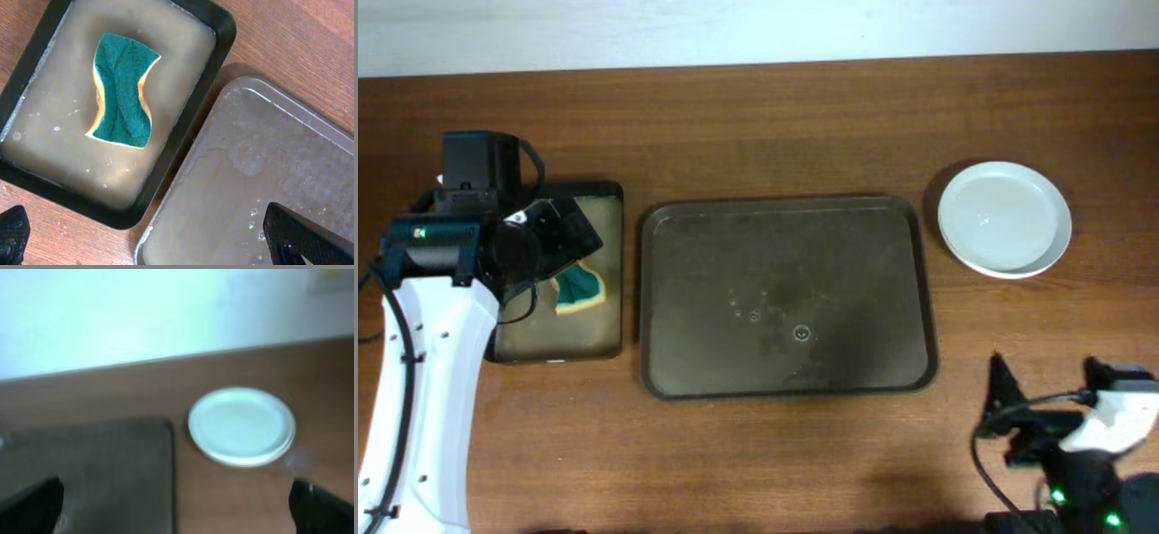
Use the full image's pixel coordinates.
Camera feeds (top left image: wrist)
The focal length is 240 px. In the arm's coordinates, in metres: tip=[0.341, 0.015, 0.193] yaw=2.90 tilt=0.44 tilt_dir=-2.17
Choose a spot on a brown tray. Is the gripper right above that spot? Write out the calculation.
Brown tray: at (280, 169)
Going straight down, the gripper lands at: (120, 153)
Error right in the picture ~ 0.223 m
Error up in the picture ~ -0.025 m
Picture right, in the arm's axes = (cos(yaw), sin(yaw)) = (cos(2.90), sin(2.90)) = (-0.971, 0.239)
Picture up, in the arm's axes = (-sin(yaw), cos(yaw)) = (-0.239, -0.971)
Move = error right * picture right + error up * picture up = 0.223 * (-0.971, 0.239) + (-0.025) * (-0.239, -0.971) = (-0.211, 0.078) m
Goal = tip + move = (0.341, 0.015) + (-0.211, 0.078) = (0.130, 0.093) m
Distance to move = sqrt((-0.211)**2 + 0.078**2) = 0.225 m
Lined up (within 0.02 m)? 0.225 >= 0.02, so no
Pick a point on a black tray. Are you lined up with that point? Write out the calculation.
Black tray: at (6, 116)
Going straight down, the gripper lands at: (120, 153)
Error right in the picture ~ -0.123 m
Error up in the picture ~ 0.045 m
Picture right, in the arm's axes = (cos(yaw), sin(yaw)) = (cos(2.90), sin(2.90)) = (-0.971, 0.239)
Picture up, in the arm's axes = (-sin(yaw), cos(yaw)) = (-0.239, -0.971)
Move = error right * picture right + error up * picture up = -0.123 * (-0.971, 0.239) + 0.045 * (-0.239, -0.971) = (0.109, -0.073) m
Goal = tip + move = (0.341, 0.015) + (0.109, -0.073) = (0.450, -0.058) m
Distance to move = sqrt(0.109**2 + (-0.073)**2) = 0.131 m
Lined up (within 0.02 m)? 0.131 >= 0.02, so no
